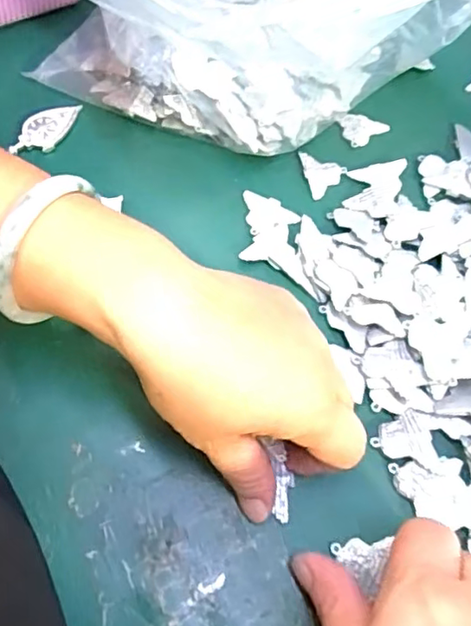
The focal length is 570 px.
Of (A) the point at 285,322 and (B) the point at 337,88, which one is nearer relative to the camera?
(A) the point at 285,322

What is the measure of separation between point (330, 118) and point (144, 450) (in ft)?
0.788

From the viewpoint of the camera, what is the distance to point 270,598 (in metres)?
0.268

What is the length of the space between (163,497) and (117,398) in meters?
0.051

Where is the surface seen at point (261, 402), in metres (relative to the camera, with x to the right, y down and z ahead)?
(0.009, 0.033, 0.230)

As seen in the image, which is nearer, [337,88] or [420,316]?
[420,316]

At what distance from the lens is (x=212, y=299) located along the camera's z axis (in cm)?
23.8

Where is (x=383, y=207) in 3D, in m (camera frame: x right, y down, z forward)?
(0.087, -0.065, 0.349)

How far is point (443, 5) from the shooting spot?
28.2cm

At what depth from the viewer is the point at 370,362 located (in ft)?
1.014

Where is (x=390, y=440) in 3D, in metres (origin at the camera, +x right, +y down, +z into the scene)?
(0.072, 0.058, 0.298)

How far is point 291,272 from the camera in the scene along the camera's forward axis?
32.5cm

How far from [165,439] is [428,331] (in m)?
0.142

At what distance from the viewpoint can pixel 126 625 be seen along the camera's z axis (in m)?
0.256

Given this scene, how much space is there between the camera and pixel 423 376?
1.002 feet

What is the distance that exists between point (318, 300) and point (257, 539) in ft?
0.401

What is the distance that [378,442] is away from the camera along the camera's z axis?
29.7cm

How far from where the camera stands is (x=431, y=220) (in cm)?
34.6

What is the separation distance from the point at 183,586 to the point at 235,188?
0.695 ft

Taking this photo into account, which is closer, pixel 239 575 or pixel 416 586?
pixel 416 586

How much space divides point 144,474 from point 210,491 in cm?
3.2

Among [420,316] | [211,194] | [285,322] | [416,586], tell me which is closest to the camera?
[416,586]

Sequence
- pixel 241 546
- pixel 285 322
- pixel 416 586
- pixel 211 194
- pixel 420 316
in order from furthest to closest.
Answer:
pixel 211 194 → pixel 420 316 → pixel 241 546 → pixel 285 322 → pixel 416 586
